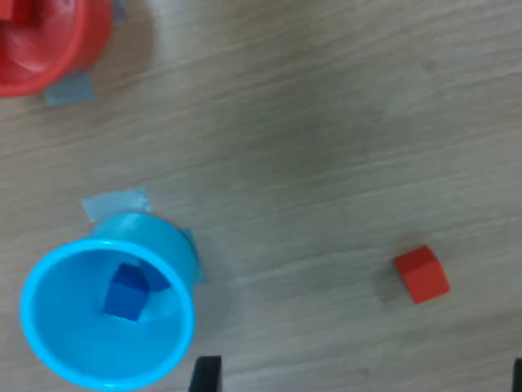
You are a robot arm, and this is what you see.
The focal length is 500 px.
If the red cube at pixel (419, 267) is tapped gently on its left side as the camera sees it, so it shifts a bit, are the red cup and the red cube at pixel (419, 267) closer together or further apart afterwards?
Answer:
further apart
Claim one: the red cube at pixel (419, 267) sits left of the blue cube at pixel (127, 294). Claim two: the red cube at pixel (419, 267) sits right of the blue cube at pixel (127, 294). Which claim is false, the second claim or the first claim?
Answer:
the first claim
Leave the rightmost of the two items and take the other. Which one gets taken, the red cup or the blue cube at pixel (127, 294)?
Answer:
the red cup
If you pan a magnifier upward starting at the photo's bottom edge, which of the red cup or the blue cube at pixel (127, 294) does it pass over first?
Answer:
the blue cube
